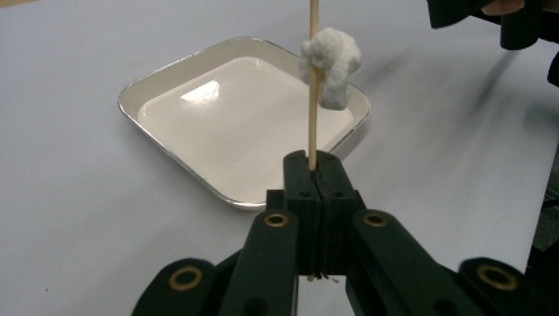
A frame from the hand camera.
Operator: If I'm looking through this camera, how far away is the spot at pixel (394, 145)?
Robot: 0.225 m.
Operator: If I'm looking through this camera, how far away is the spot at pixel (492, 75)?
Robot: 0.311 m.
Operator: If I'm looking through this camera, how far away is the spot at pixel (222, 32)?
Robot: 0.318 m.
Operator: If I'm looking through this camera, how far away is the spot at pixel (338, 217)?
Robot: 0.074 m.
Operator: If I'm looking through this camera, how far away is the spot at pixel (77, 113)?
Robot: 0.214 m.
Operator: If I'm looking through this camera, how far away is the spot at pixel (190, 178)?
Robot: 0.186 m.
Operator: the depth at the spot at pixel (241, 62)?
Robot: 0.277 m.
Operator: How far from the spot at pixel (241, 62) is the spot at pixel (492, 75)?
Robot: 0.272 m.
